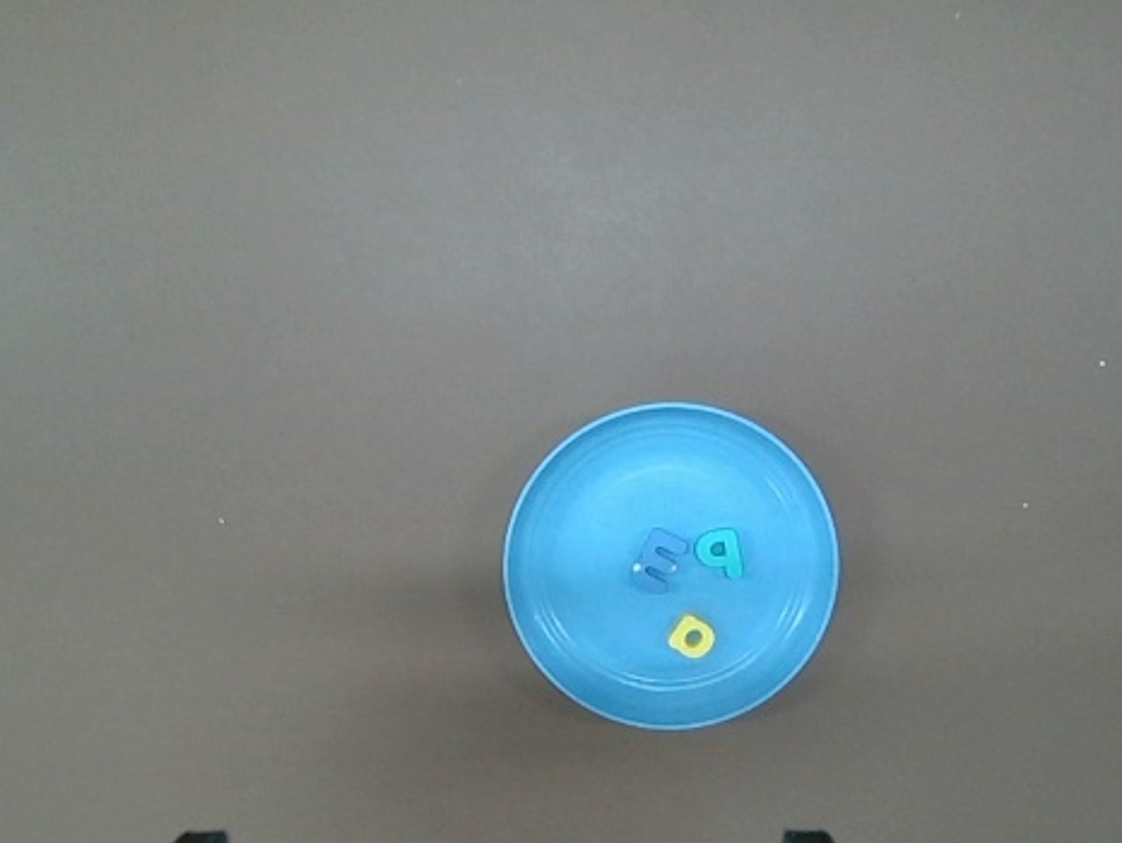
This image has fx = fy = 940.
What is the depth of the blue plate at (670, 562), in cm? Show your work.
Physical span: about 19.6 cm
Edges: (504, 567), (836, 567)
Span in the image = 836 - 504 = 332 px
Depth = focal length * physical span / span in the image = 940 * 19.6 / 332 = 55.5 cm
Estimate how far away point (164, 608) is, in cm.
59.5
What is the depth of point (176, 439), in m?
0.579
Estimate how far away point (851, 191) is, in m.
0.539
